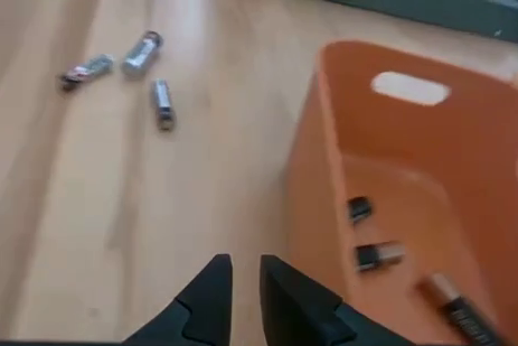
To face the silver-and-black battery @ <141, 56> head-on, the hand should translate 6.5 centimeters to the left and 6.4 centimeters up.
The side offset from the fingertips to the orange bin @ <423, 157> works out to 13.4 centimeters to the right.
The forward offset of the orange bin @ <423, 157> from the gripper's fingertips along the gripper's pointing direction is 14.7 centimeters.
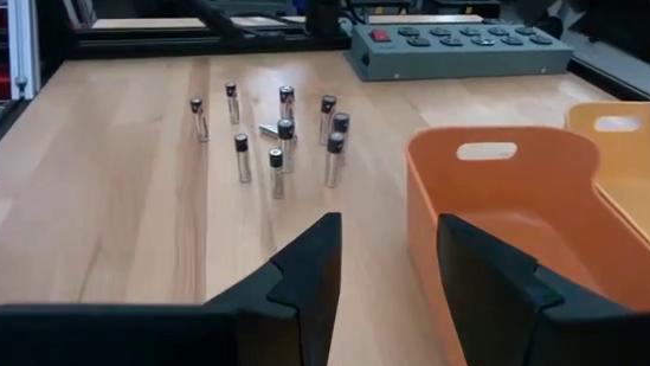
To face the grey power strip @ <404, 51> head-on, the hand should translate 5.3 centimeters to the right and 1.0 centimeters up.
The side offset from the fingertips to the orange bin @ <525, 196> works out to 12.2 centimeters to the right.
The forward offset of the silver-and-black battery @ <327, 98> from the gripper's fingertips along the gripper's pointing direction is 26.1 centimeters.
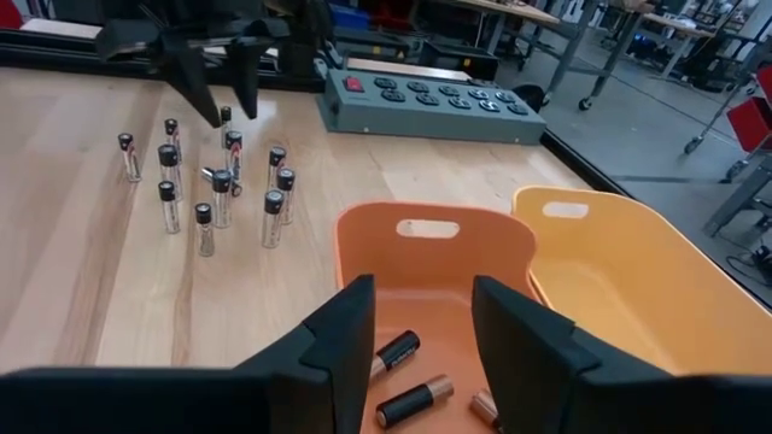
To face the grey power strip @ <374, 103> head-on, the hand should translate 2.9 centimeters to the left and 2.0 centimeters up.
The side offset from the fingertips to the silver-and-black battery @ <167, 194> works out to 17.2 centimeters to the left.
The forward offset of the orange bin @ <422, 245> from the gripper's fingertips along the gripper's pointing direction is 16.1 centimeters.
